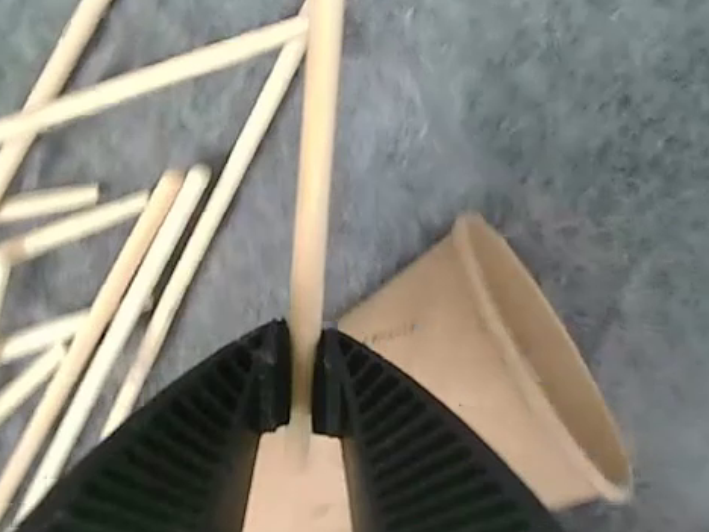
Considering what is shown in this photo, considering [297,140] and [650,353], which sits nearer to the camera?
[297,140]

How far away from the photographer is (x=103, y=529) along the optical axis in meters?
0.081

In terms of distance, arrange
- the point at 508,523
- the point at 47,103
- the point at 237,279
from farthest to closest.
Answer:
the point at 237,279 > the point at 47,103 > the point at 508,523

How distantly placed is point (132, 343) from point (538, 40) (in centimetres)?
14.2

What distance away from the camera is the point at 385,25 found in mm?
175

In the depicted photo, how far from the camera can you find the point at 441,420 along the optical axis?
0.103 m

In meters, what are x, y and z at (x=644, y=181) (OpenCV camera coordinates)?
(0.082, -0.024, 0.199)

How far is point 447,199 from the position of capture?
0.646 ft

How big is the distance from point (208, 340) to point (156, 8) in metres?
0.097

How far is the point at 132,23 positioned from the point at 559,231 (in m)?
0.132

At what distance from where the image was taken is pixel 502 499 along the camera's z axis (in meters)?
0.089

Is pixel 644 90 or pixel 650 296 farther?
pixel 650 296

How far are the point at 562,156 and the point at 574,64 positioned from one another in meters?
0.025

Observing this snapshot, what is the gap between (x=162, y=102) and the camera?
0.178 metres

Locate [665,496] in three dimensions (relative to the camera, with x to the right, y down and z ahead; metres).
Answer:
(0.106, 0.078, 0.245)

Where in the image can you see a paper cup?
(490,326)

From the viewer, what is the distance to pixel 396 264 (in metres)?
0.204

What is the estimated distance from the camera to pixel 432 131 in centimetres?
18.8
